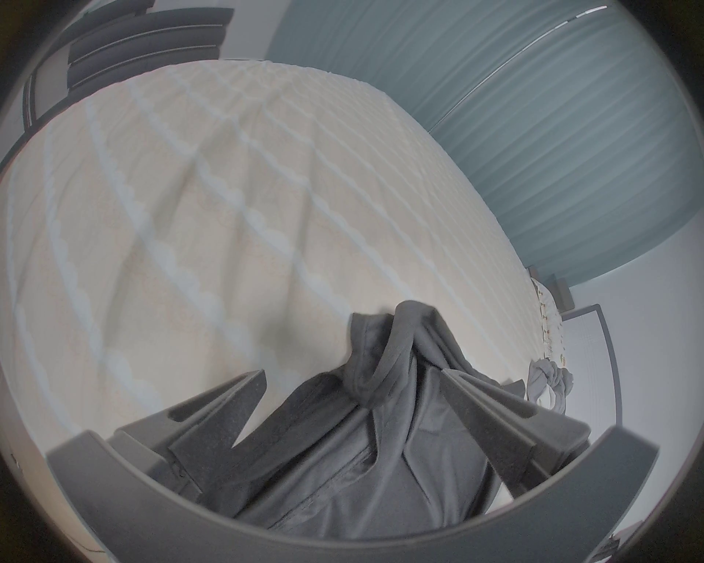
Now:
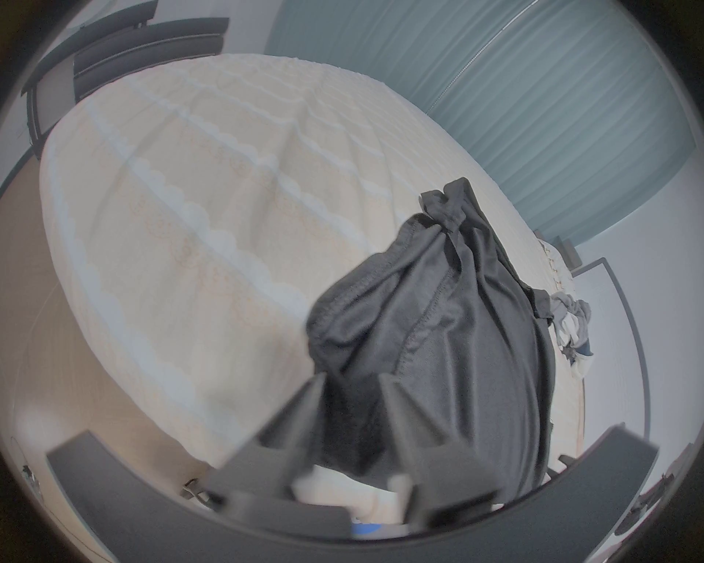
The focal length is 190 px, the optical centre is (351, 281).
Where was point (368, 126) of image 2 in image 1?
[308, 178]
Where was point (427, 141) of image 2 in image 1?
[413, 180]
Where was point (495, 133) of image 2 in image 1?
[502, 161]
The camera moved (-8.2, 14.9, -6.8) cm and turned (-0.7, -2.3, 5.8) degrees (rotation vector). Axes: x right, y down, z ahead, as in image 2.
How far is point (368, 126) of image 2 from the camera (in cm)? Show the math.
Match in image 1: (308, 178)
Lens distortion: too large to triangulate
Depth ≈ 26.8 cm
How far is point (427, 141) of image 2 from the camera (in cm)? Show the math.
Match in image 1: (413, 180)
Lens distortion: too large to triangulate
Depth ≈ 42.5 cm
